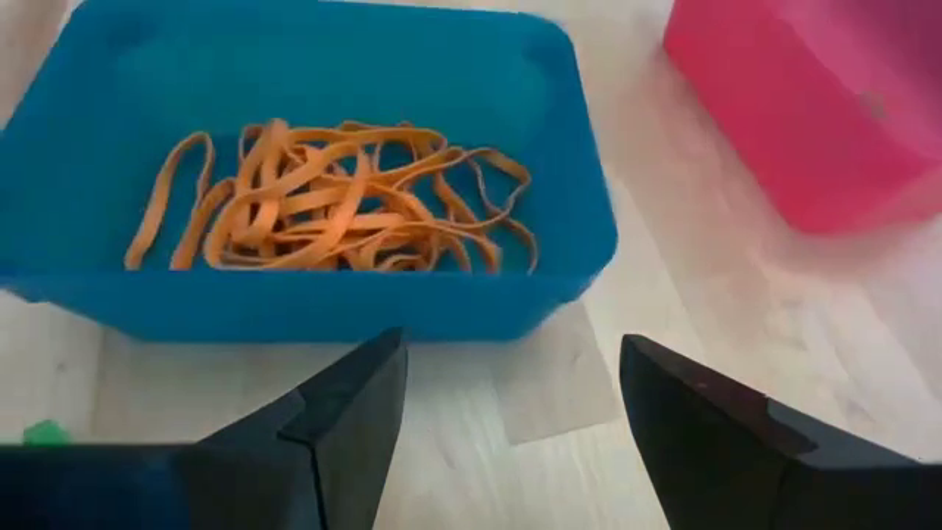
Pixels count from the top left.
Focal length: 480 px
(1) how far left or right do the fingers have to go to be in line with the blue basket @ column 308, row 301
Solution: 6.6 cm left.
(2) Estimate depth: the blue basket @ column 308, row 301.
Solution: About 16.0 cm.
